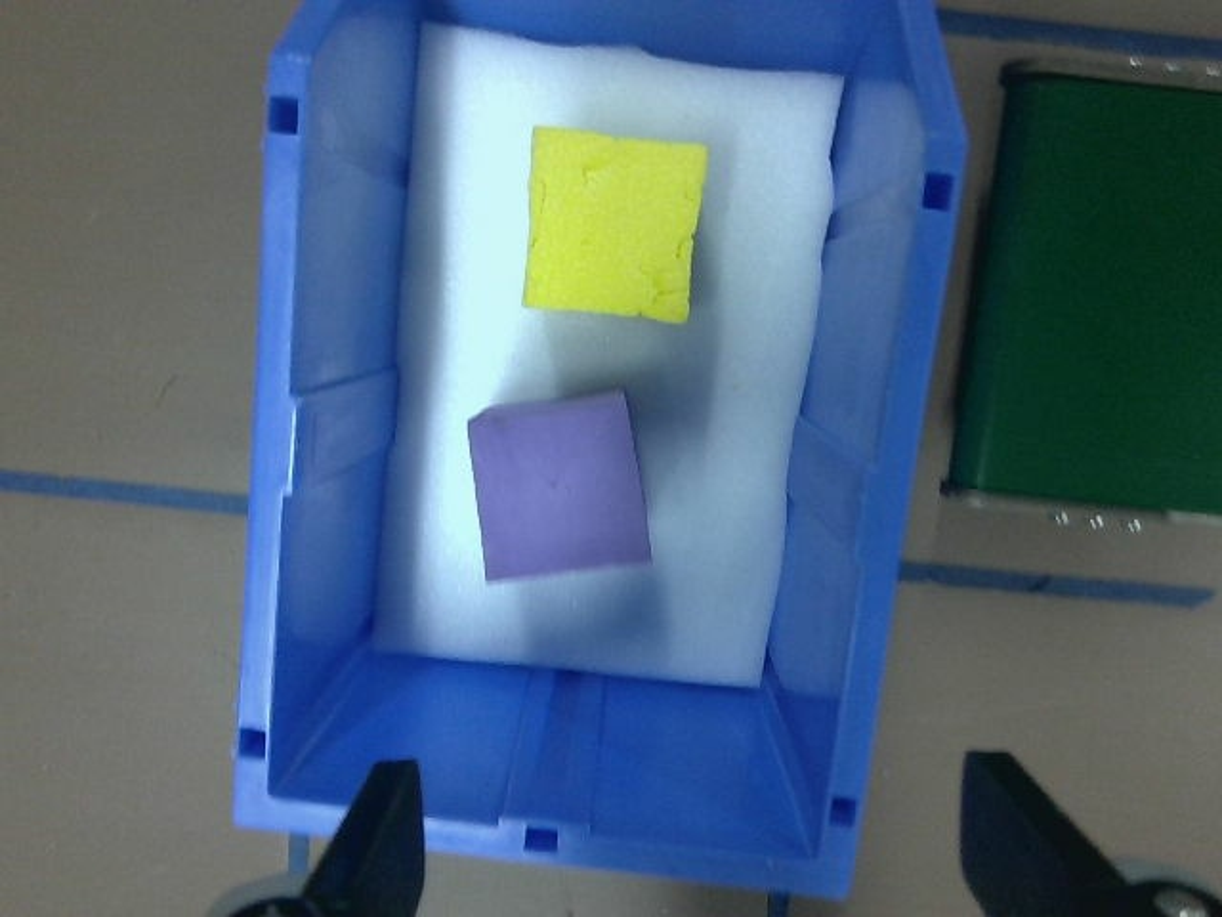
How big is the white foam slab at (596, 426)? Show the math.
Actual span ≈ 25.7 cm
Edge pixels: (573, 667), (633, 49)
Apparent span = √((633 - 573)² + (667 - 49)²) = 621 px
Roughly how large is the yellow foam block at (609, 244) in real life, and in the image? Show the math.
Actual span ≈ 5.8 cm
Edge pixels: (602, 312), (621, 138)
Apparent span = √((621 - 602)² + (312 - 138)²) = 175 px
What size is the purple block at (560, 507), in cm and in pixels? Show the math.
Actual span ≈ 6.1 cm
Edge pixels: (548, 402), (568, 569)
Apparent span = √((568 - 548)² + (569 - 402)²) = 168 px
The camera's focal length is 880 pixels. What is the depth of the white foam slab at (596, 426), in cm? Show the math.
Depth = focal length × actual span / apparent span = 880 × 25.7 / 621 = 36.4 cm
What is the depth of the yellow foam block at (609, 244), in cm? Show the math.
Depth = focal length × actual span / apparent span = 880 × 5.8 / 175 = 29.2 cm
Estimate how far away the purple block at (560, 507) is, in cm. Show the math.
Depth = focal length × actual span / apparent span = 880 × 6.1 / 168 = 32.0 cm
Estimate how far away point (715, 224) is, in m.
0.358
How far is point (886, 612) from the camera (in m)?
0.272
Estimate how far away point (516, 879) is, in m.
0.442
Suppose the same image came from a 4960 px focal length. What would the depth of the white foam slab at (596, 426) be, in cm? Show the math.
Depth = focal length × actual span / apparent span = 4960 × 25.7 / 621 = 205.3 cm
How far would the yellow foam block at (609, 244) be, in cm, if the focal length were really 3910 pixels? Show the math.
Depth = focal length × actual span / apparent span = 3910 × 5.8 / 175 = 129.6 cm
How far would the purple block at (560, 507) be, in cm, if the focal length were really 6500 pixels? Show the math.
Depth = focal length × actual span / apparent span = 6500 × 6.1 / 168 = 236.0 cm
